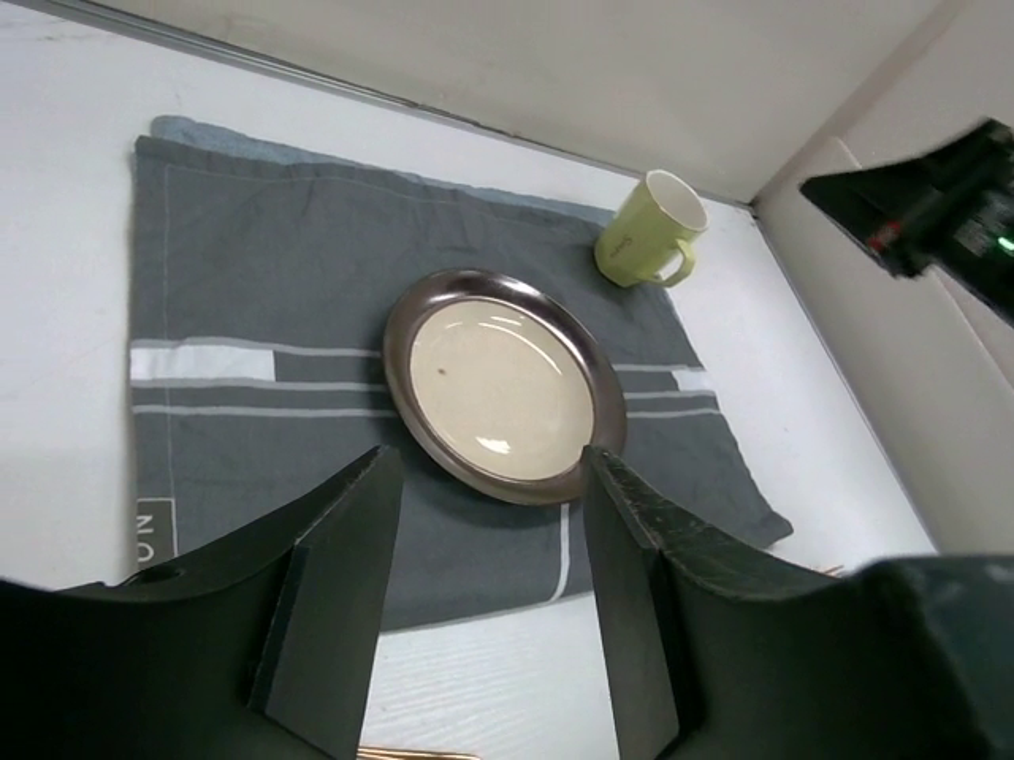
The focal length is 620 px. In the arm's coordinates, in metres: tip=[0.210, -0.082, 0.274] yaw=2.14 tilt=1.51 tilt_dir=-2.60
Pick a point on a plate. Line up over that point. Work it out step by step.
Plate: at (504, 387)
Going straight down, the gripper lands at: (278, 665)
Error right in the picture ≈ 0.137 m
Error up in the picture ≈ 0.231 m
Picture right, in the arm's axes = (cos(yaw), sin(yaw)) = (cos(2.14), sin(2.14)) = (-0.539, 0.842)
Picture up, in the arm's axes = (-sin(yaw), cos(yaw)) = (-0.842, -0.539)
Move = error right × picture right + error up × picture up = 0.137 × (-0.539, 0.842) + 0.231 × (-0.842, -0.539) = (-0.268, -0.009) m
Target = tip + move = (0.210, -0.082) + (-0.268, -0.009) = (-0.058, -0.091) m
Distance to move = √((-0.268)² + (-0.009)²) = 0.268 m
Lined up before the move (within 0.02 m)? 0.268 ≥ 0.02, so no
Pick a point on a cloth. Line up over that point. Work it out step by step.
Cloth: at (273, 268)
Going straight down, the gripper lands at: (278, 665)
Error right in the picture ≈ -0.064 m
Error up in the picture ≈ 0.277 m
Picture right, in the arm's axes = (cos(yaw), sin(yaw)) = (cos(2.14), sin(2.14)) = (-0.539, 0.842)
Picture up, in the arm's axes = (-sin(yaw), cos(yaw)) = (-0.842, -0.539)
Move = error right × picture right + error up × picture up = -0.064 × (-0.539, 0.842) + 0.277 × (-0.842, -0.539) = (-0.199, -0.203) m
Target = tip + move = (0.210, -0.082) + (-0.199, -0.203) = (0.011, -0.285) m
Distance to move = √((-0.199)² + (-0.203)²) = 0.284 m
Lined up before the move (within 0.02 m)? 0.284 ≥ 0.02, so no
